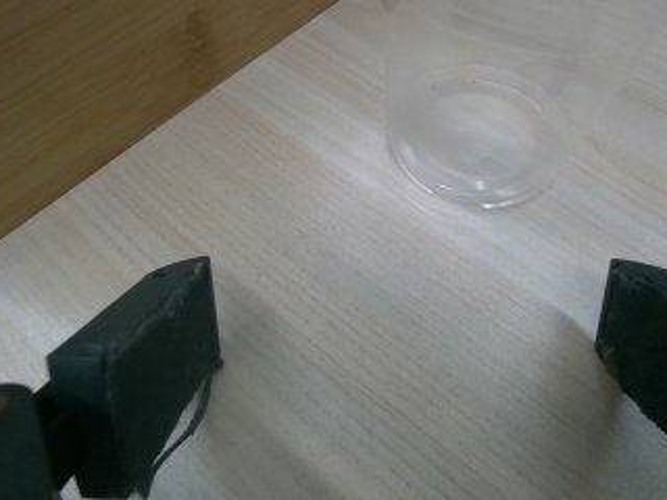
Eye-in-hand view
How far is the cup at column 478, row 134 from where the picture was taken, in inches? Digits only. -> 4.0
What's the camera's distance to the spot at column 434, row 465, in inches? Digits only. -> 3.4
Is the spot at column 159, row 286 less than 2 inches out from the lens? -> No
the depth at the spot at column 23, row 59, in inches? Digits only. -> 3.9
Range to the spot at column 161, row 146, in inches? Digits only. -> 5.2
